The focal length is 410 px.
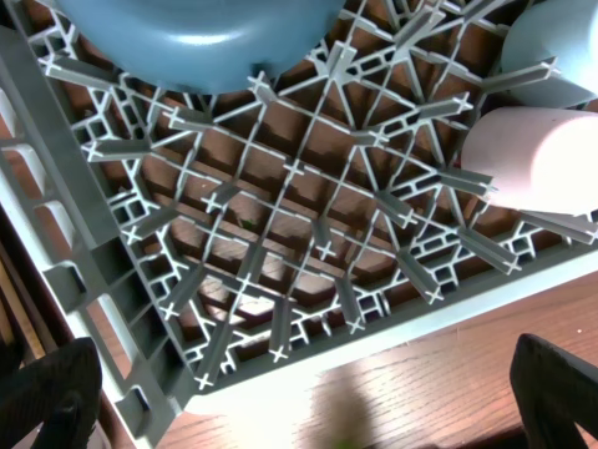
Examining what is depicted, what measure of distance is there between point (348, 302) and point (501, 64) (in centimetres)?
20.6

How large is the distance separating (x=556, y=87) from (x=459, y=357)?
9.33 inches

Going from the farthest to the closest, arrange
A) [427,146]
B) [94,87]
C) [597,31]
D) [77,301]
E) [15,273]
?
[15,273]
[427,146]
[94,87]
[77,301]
[597,31]

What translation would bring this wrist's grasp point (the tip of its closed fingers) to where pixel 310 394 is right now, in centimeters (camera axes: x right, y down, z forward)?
(0.9, 12.2, 27.6)

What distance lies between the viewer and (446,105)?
25.2 centimetres

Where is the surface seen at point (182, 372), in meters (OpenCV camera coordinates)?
(-0.096, 0.123, 0.337)

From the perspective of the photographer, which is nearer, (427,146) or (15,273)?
(427,146)

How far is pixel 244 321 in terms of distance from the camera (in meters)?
0.35

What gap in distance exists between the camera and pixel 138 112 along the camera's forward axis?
30.5 centimetres

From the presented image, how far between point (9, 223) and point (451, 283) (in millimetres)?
372

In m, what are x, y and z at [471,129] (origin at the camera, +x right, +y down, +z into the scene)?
(0.129, -0.071, 0.298)

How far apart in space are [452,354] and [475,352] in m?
0.02

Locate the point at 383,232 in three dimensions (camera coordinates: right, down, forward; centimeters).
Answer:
(7.0, 0.7, 33.2)

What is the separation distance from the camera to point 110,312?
28.7cm

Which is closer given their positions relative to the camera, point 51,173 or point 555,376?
point 555,376

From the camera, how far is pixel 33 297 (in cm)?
34.9

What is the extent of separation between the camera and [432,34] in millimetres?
294

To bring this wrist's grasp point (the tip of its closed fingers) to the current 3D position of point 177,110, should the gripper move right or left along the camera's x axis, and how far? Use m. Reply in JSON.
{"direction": "left", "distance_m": 0.073}

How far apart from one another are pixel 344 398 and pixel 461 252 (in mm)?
170

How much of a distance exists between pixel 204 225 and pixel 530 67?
9.83 inches

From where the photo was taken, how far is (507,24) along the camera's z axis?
29.6 cm

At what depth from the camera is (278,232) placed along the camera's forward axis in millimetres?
337

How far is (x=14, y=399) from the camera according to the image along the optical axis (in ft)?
0.23

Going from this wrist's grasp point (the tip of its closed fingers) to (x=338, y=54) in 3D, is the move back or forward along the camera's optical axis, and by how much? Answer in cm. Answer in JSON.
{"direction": "forward", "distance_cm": 15.0}

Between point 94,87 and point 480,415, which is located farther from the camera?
point 480,415

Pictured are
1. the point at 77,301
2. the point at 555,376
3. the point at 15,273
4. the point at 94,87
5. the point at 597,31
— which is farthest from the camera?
the point at 15,273

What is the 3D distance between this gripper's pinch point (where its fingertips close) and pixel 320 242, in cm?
18.2
